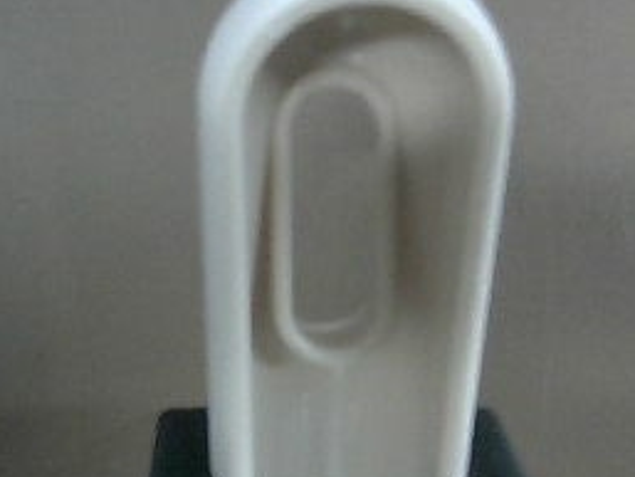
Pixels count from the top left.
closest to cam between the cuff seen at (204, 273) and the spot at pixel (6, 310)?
Not visible
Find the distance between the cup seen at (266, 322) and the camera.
Cup not visible
Work out how far the spot at pixel (408, 416) is from the camera's viewpoint.
0.144 m
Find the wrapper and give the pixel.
Not in this picture
From this vantage point, how far off is the spot at pixel (628, 292)?
0.221 m
